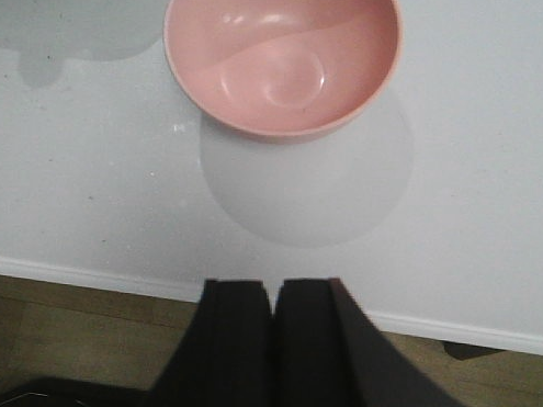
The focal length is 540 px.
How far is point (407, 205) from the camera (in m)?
0.33
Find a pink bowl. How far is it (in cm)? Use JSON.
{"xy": [282, 23], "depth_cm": 36.3}
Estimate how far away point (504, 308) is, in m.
0.31
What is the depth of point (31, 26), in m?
0.38
